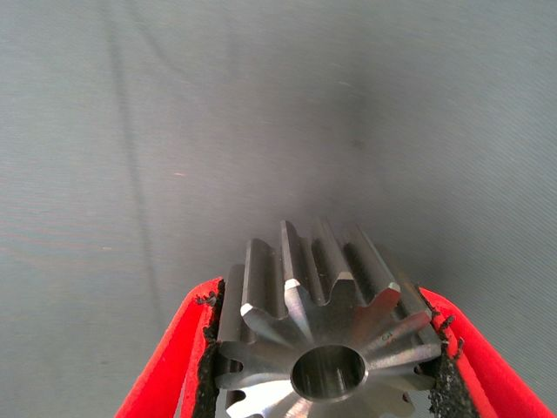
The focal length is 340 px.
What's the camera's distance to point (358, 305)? 68 millimetres
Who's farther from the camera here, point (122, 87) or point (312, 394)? point (122, 87)
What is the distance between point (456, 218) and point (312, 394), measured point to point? 94 millimetres
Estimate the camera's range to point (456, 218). 134 millimetres
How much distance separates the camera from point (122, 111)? 128 millimetres
